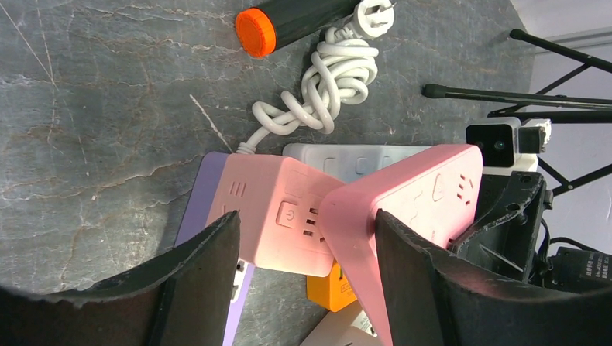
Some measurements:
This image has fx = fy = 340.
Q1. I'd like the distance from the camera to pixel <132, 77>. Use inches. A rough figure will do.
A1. Estimated at 8 inches.

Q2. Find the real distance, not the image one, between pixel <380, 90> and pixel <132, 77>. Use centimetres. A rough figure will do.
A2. Just about 25 centimetres.

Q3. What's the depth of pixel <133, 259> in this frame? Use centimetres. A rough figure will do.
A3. 21 centimetres.

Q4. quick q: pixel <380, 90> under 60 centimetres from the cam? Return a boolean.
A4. True

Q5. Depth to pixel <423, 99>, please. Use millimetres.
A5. It's about 435 millimetres away.

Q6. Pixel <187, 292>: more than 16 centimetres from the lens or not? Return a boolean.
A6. False

